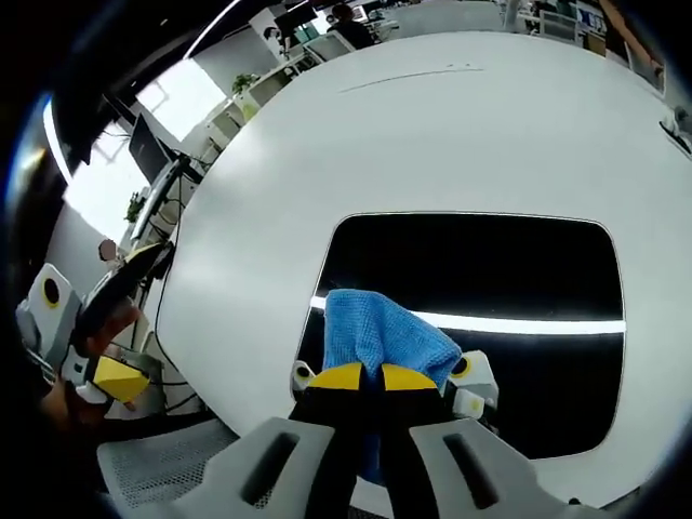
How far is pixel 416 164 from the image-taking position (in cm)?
20.1

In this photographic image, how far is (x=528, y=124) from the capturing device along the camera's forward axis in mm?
169

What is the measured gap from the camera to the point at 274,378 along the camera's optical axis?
16.2 centimetres

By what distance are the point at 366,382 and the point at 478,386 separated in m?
0.066

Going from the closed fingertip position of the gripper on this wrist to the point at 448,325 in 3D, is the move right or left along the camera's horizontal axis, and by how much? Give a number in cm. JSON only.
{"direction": "right", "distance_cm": 4.3}

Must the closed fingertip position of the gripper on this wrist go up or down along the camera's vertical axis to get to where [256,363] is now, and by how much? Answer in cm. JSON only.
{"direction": "down", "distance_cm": 3.4}

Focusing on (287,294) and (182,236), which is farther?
(182,236)

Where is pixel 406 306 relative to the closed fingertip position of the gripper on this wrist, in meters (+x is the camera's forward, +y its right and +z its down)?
(0.016, 0.020, -0.027)

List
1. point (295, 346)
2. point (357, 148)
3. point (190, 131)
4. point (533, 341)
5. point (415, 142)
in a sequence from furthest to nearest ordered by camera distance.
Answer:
point (190, 131), point (357, 148), point (415, 142), point (295, 346), point (533, 341)

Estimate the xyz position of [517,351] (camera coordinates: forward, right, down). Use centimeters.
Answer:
(10.2, 9.3, 5.2)

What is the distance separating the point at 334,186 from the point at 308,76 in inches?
32.64

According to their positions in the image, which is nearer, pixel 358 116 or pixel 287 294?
pixel 287 294

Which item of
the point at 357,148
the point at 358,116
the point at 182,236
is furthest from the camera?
the point at 182,236

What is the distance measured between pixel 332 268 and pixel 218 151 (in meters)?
5.391

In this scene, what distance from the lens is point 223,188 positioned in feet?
1.294

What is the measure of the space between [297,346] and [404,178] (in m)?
0.173

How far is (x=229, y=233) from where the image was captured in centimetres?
29.0

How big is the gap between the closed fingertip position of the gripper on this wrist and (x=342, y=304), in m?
0.038

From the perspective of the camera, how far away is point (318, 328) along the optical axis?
0.537ft

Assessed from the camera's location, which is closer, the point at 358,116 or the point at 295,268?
the point at 295,268

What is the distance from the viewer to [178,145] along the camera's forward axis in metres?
3.086

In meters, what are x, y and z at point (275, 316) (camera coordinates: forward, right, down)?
(0.189, -0.073, 0.047)

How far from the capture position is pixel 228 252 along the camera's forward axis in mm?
268

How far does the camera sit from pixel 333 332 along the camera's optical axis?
0.129 m

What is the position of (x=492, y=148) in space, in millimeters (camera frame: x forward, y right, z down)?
(174, 132, -113)

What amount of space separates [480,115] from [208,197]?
0.548m

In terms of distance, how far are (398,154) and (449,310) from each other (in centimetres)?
17.0
